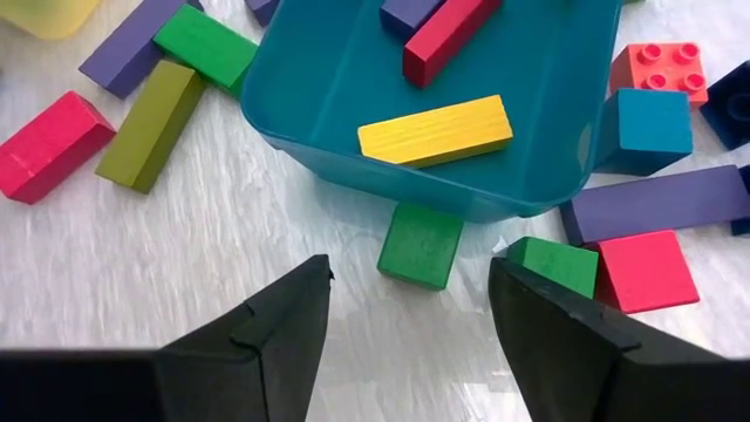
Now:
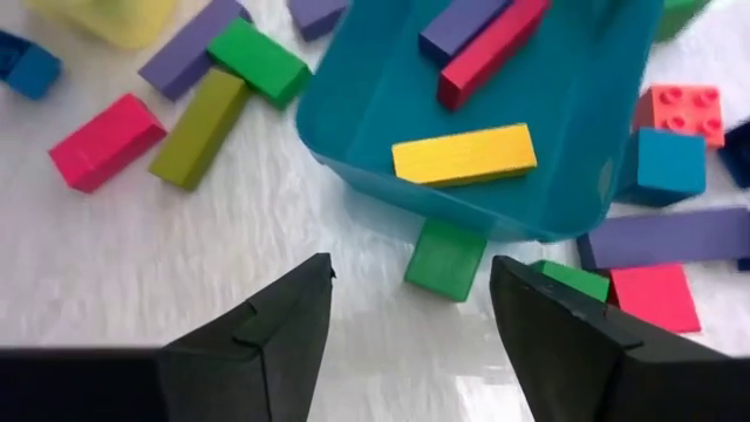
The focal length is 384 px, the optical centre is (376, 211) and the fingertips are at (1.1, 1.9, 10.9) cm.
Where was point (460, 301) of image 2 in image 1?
[440, 289]
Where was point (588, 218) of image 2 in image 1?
[569, 185]
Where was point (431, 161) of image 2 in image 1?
[401, 141]
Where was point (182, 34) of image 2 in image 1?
[124, 25]
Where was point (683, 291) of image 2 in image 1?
[677, 259]
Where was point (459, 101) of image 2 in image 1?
[428, 76]
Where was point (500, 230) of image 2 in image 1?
[478, 208]
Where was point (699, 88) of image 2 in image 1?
[677, 45]
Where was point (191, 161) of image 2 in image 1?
[143, 160]
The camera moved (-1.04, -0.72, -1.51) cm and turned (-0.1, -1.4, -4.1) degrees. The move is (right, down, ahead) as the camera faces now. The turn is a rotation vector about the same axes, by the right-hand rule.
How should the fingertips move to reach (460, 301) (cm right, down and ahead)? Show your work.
Same point in image 1: (440, 289)
Lens distortion: small
With the camera's turn undone = (440, 289) rotated by (0.1, 1.4, 4.1) degrees = (444, 293)
Shift in x = 444 - 460 = -16 px
Pixels from centre = 444 - 376 = 68 px
Depth = (focal length · move right - pixels from centre · move ahead) / shift = (384 · (-1.04) - 68 · (-1.51)) / (-16) = (-399.36 - (-102.68)) / (-16) = -296.68 / (-16) = 18.5 cm
Right of the camera = (x - centre x) · depth / focal length = (460 - 376) · 18.5 / 384 = 4.0 cm
Down from the camera = (y - centre y) · depth / focal length = (301 - 211) · 18.5 / 384 = 4.3 cm
Offset = (right, down, depth) - fingertips = (4.0, 4.3, 18.5) - (1.1, 1.9, 10.9) = (2.9, 2.4, 7.6) cm
Between the fingers? no
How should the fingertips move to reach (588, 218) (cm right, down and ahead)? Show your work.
Same point in image 1: (569, 185)
Lens distortion: small
With the camera's turn undone = (569, 185) rotated by (0.1, 1.4, 4.1) degrees = (582, 198)
Shift in y = 198 - 218 = -20 px
Pixels from centre = 198 - 211 = -13 px
Depth = (focal length · move down - pixels from centre · move ahead) / shift = (384 · (-0.72) - (-13) · (-1.51)) / (-20) = (-276.48 - 19.63) / (-20) = -296.11 / (-20) = 14.8 cm
Right of the camera = (x - centre x) · depth / focal length = (588 - 376) · 14.8 / 384 = 8.2 cm
Down from the camera = (y - centre y) · depth / focal length = (218 - 211) · 14.8 / 384 = 0.3 cm
Offset = (right, down, depth) - fingertips = (8.2, 0.3, 14.8) - (1.1, 1.9, 10.9) = (7.1, -1.6, 3.9) cm
Between the fingers? no
